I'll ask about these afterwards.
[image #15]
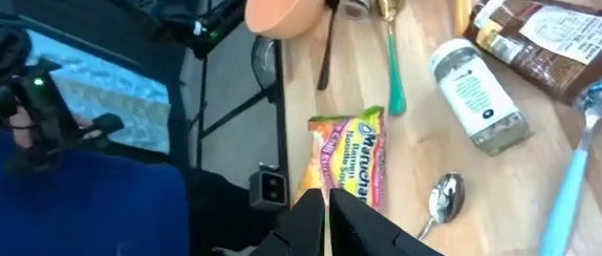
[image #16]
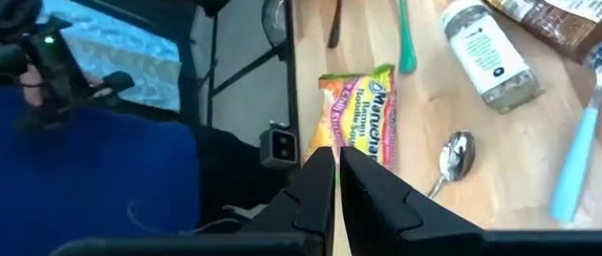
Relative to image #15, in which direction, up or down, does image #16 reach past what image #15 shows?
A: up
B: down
B
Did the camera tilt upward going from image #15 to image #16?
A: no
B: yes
A
